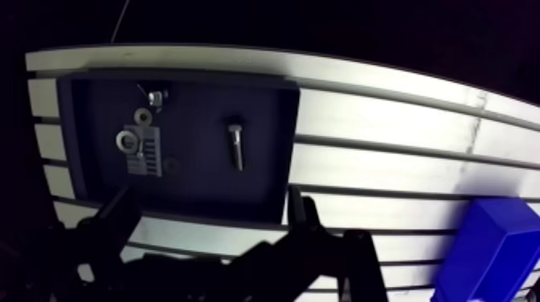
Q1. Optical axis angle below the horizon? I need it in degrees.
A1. 66

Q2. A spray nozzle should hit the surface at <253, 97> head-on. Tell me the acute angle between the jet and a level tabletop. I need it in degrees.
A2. 90

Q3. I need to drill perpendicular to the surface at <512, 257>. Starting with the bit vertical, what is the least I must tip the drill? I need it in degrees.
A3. 85

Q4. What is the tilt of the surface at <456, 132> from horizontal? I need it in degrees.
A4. 0

